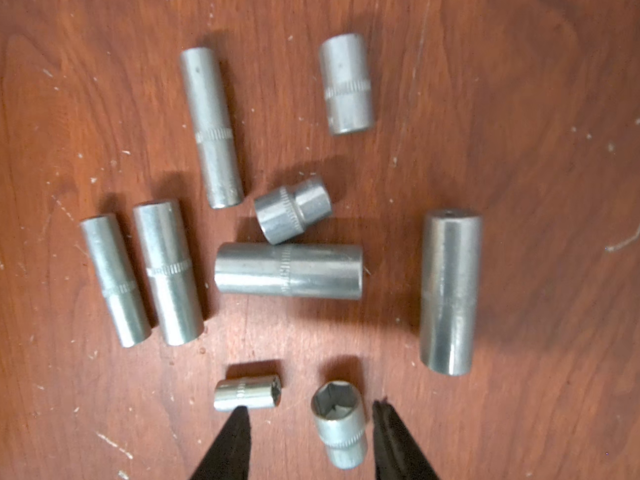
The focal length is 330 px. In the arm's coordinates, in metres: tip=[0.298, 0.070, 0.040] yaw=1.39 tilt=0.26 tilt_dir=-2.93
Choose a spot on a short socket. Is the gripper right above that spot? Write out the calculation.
Short socket: at (340, 430)
Where the gripper would land: (329, 364)
Offset right in the picture ≈ 0.005 m
Offset up in the picture ≈ -0.012 m
Picture right, in the arm's axes = (cos(yaw), sin(yaw)) = (cos(1.39), sin(1.39)) = (0.180, 0.984)
Picture up, in the arm's axes = (-sin(yaw), cos(yaw)) = (-0.984, 0.180)
Move = offset right × picture right + offset up × picture up = 0.005 × (0.180, 0.984) + (-0.012) × (-0.984, 0.180) = (0.013, 0.003) m
New position = tip + move = (0.298, 0.070) + (0.013, 0.003) = (0.311, 0.073) m
Distance to move = √(0.013² + 0.003²) = 0.013 m
Lined up (within 0.02 m)? 0.013 < 0.02, so yes
